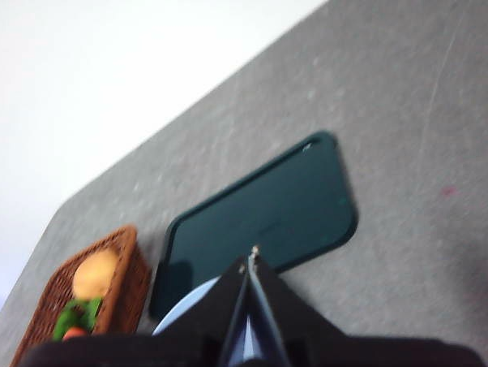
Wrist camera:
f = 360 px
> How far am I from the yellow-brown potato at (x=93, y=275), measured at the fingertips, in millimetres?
374 millimeters
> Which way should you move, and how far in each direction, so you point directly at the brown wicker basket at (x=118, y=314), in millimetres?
left 142 millimeters / down 195 millimeters
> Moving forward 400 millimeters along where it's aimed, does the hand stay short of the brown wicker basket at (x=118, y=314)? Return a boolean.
false
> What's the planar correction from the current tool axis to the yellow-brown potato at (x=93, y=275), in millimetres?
left 186 millimeters / down 178 millimeters
